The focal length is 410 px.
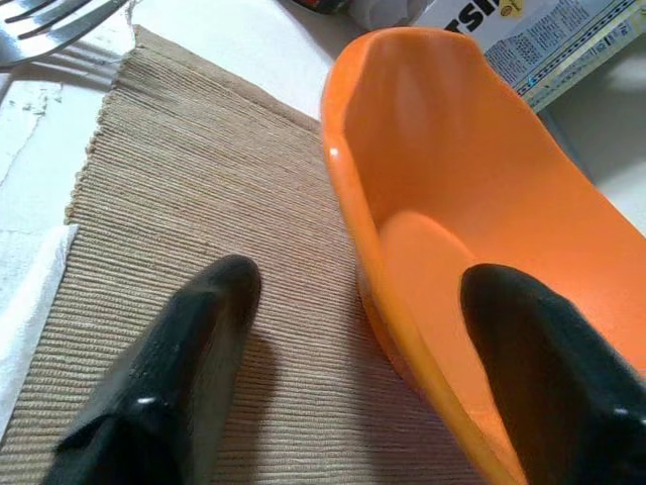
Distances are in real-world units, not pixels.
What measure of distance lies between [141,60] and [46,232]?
0.244 feet

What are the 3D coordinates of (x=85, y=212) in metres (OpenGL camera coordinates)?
(-0.059, 0.008, -0.100)

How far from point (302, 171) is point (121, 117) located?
0.211ft

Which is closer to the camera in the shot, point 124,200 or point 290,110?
point 124,200

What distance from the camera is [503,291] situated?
3.42 inches

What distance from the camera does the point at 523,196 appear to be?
0.195m

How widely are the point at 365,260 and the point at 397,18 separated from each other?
216 mm

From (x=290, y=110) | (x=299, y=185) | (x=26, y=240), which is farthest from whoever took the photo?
(x=290, y=110)

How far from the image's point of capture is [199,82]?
0.489 feet

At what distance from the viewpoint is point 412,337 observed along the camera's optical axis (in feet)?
0.244

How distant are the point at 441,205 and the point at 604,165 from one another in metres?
0.236

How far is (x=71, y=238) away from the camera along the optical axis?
95 millimetres

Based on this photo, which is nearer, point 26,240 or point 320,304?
point 26,240

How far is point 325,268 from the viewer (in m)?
0.139

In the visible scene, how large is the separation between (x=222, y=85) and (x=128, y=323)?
0.333 feet

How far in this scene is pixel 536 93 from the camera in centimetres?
28.0

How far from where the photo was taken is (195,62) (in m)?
0.154

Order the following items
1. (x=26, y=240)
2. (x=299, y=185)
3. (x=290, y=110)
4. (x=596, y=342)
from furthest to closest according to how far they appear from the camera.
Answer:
(x=290, y=110) > (x=299, y=185) > (x=26, y=240) > (x=596, y=342)

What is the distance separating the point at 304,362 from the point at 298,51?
160 mm

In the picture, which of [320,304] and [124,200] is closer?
[124,200]

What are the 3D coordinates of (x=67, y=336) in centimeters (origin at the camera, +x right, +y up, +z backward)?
(-5.4, -1.9, -8.4)

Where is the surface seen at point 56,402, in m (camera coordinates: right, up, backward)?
(-0.052, -0.030, -0.078)

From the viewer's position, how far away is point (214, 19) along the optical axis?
0.178 m
